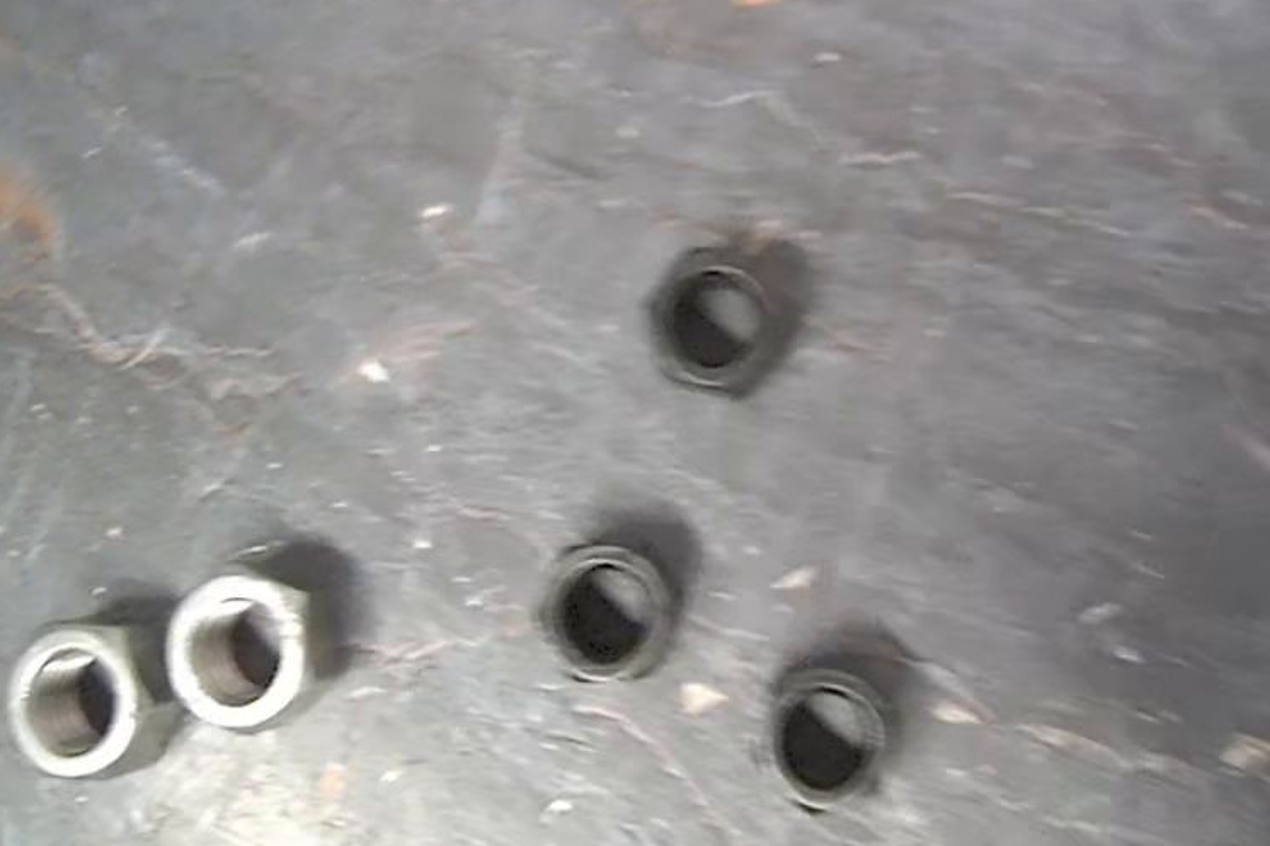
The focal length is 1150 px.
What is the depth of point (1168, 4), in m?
0.188
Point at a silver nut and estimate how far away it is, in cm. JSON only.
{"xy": [96, 720], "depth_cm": 20.0}
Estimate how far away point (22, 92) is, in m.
0.208
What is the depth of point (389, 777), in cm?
19.6
